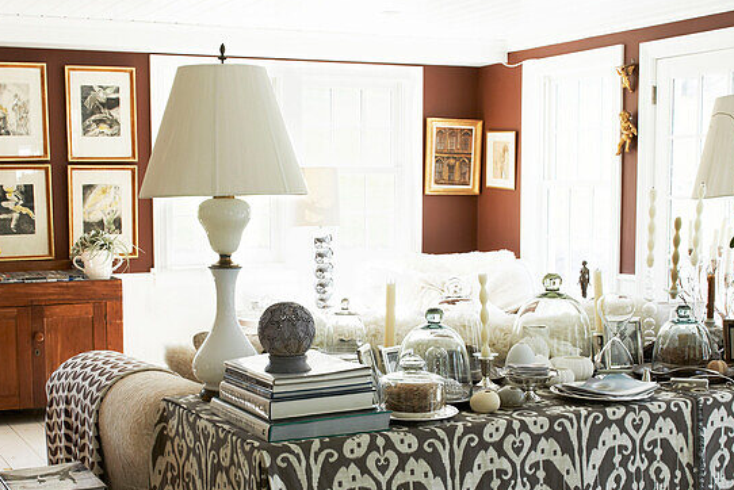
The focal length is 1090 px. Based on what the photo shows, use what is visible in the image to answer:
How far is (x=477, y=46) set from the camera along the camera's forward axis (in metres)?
8.56

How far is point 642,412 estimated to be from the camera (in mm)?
2965

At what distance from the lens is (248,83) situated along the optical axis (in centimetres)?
297

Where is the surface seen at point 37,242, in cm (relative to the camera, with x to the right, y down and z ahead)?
(-227, -1, 745)

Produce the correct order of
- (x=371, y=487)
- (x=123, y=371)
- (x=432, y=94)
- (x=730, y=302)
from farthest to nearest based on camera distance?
(x=432, y=94)
(x=730, y=302)
(x=123, y=371)
(x=371, y=487)

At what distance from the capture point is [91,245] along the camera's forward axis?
7353 millimetres

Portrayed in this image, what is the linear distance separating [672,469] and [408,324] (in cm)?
218

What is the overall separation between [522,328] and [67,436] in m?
1.64

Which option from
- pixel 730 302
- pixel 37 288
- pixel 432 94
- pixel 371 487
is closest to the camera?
pixel 371 487

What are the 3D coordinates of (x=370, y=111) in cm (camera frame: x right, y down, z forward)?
(2, -103, 861)

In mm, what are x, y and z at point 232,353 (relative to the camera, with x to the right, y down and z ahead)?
(-382, 309, 3071)

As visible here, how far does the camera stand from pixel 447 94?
8.85m

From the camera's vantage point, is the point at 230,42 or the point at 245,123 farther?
the point at 230,42

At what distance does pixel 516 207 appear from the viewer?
855 cm

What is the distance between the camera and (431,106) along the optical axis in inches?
346

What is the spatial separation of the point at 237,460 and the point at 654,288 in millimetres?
5034

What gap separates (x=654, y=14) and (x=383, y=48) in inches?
81.8

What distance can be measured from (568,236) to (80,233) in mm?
3501

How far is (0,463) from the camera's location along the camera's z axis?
19.1ft

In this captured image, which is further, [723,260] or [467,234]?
[467,234]

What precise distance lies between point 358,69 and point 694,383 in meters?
5.61

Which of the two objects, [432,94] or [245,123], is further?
[432,94]

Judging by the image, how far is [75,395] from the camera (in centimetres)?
372
